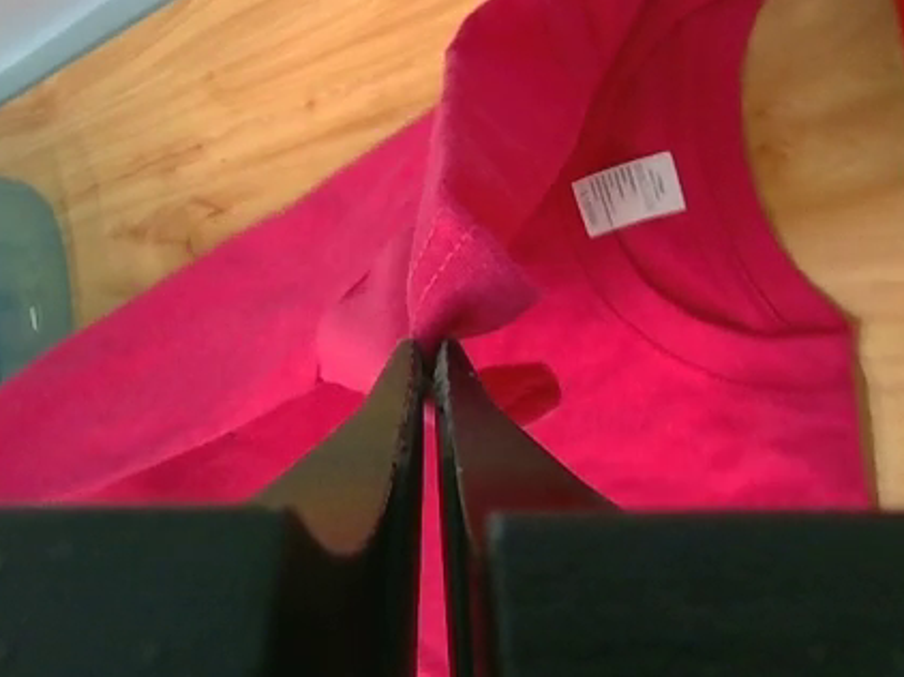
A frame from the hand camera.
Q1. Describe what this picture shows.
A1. A dark gripper is pinching part of a bright pinkish-red garment with a white label, which is spread on a light wooden surface.

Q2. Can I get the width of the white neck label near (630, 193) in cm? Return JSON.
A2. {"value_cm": 2.4}

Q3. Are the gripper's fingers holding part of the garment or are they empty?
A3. The fingers are closed on a fold of the garment.

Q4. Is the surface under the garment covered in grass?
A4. No, the surface has a light wood look.

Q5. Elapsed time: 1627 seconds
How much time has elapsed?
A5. The elapsed time is 1627 seconds.

